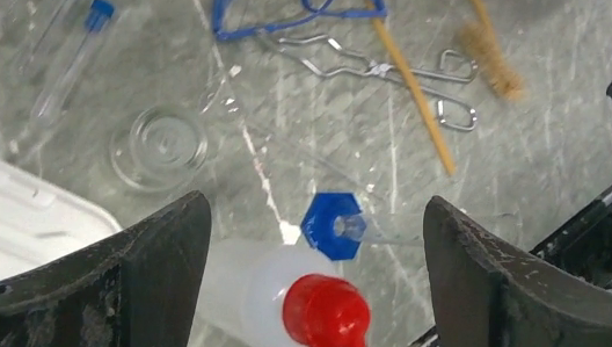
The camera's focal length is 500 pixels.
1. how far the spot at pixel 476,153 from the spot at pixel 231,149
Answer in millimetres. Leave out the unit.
247
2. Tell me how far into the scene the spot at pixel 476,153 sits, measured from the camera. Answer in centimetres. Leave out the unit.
47.1
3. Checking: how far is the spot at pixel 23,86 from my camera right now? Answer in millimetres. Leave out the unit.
294
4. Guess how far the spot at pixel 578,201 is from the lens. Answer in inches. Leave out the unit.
21.5
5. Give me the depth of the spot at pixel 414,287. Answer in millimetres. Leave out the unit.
424
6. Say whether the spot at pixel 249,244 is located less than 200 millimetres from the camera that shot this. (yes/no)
no
